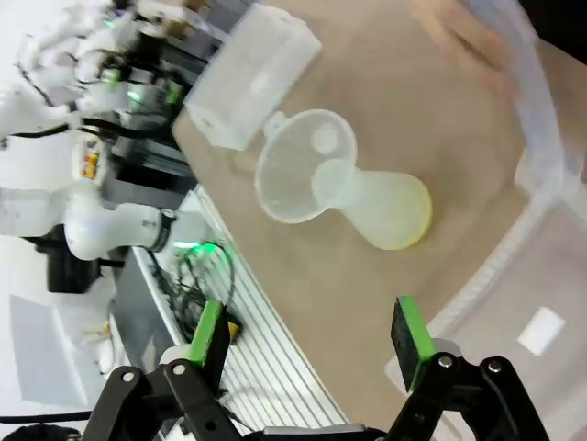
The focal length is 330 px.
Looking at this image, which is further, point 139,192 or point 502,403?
point 139,192

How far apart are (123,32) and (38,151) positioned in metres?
3.11

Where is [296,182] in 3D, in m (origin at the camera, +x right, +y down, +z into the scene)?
(0.001, -0.042, 0.320)

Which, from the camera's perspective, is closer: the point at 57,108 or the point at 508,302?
the point at 508,302

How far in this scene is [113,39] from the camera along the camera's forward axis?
44.5cm

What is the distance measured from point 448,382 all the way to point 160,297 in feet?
3.29

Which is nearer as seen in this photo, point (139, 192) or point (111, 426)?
point (111, 426)

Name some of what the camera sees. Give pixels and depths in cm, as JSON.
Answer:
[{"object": "flask", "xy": [377, 208], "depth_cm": 33.6}]

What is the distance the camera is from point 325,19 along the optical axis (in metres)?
0.58

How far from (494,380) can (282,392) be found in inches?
27.08

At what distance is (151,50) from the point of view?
1.512ft

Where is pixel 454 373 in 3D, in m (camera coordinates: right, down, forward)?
(0.048, 0.045, 0.087)

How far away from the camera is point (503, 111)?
35.7cm

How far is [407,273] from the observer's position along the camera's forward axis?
41.8 cm

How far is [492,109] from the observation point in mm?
367

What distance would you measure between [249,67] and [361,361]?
2.120 ft

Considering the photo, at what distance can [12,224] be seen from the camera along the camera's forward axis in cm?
52.9

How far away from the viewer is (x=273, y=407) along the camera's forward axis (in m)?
0.69
